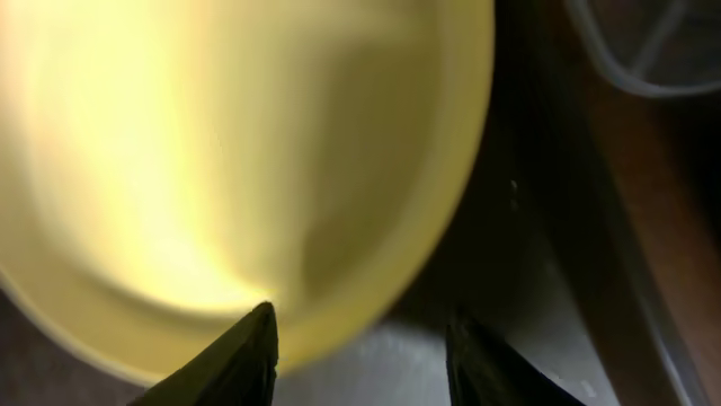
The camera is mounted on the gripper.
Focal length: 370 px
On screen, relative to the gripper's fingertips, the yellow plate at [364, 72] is higher.
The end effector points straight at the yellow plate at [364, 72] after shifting 0.2 cm to the right and 6.1 cm up.
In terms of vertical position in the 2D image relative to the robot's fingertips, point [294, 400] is further down.
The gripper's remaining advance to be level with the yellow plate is 4.1 cm.
